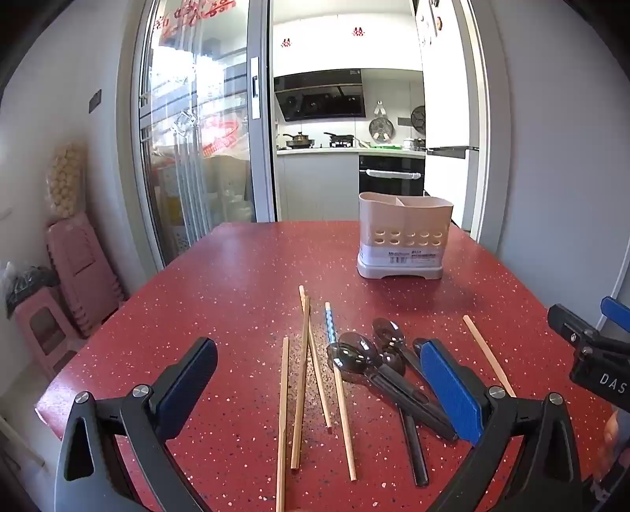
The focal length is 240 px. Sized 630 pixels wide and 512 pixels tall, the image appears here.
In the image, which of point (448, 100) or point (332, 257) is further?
point (448, 100)

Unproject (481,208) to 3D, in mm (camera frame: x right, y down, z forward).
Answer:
(440, -163, 534)

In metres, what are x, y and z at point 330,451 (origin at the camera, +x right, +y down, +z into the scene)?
(0.011, 0.147, 0.156)

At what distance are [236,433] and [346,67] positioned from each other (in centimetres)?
238.1

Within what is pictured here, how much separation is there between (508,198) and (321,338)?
611 millimetres

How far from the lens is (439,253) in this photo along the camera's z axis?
369mm

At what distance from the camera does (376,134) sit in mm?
2164

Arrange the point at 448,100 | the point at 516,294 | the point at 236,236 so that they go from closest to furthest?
the point at 516,294
the point at 236,236
the point at 448,100

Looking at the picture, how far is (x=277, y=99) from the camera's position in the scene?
7.139 ft

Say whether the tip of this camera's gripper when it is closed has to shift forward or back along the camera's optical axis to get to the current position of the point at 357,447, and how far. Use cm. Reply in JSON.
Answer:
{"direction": "forward", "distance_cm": 2.7}

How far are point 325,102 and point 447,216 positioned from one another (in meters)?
2.44

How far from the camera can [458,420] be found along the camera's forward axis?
0.212ft

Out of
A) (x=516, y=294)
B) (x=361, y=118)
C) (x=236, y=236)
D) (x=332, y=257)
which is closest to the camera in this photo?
(x=516, y=294)

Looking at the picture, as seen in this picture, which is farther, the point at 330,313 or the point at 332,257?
the point at 332,257

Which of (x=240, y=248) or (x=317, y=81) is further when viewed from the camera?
(x=317, y=81)

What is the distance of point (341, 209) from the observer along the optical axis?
2143 mm

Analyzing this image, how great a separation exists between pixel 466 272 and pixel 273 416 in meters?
0.41

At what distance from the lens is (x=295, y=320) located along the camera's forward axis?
31.4 cm

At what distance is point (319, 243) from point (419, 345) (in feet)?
1.17

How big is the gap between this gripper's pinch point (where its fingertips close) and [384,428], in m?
0.12

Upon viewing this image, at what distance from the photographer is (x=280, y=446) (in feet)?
0.53

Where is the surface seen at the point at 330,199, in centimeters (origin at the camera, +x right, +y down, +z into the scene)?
(11.0, -62.6, 212.3)

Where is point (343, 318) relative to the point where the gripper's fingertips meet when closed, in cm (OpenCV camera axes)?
(3.3, 3.0, 18.3)

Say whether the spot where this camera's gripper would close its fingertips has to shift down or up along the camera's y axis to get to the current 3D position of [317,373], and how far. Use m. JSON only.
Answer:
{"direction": "down", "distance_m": 0.071}

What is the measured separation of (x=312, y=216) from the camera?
224.4 cm

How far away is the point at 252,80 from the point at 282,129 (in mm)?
2035

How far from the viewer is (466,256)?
46.8 centimetres
